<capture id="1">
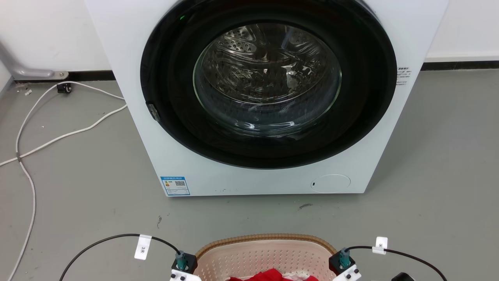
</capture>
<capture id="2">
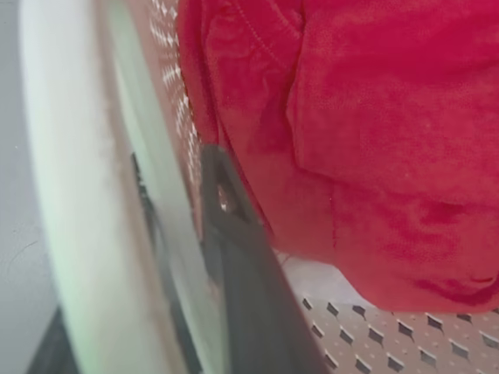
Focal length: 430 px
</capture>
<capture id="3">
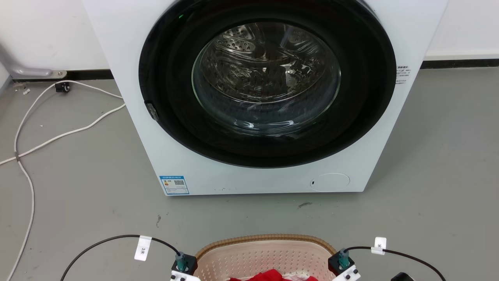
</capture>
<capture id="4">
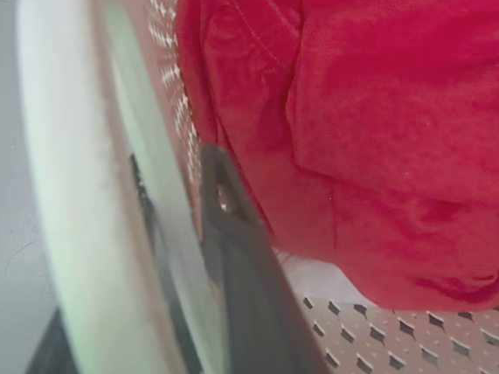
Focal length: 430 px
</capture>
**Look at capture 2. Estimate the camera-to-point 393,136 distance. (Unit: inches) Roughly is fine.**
6

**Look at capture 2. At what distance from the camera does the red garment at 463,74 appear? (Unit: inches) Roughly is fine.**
6

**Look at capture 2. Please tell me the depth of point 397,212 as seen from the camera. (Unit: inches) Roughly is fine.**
7

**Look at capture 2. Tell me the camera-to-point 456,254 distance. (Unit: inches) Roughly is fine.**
7

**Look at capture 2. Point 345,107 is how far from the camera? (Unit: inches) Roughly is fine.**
6

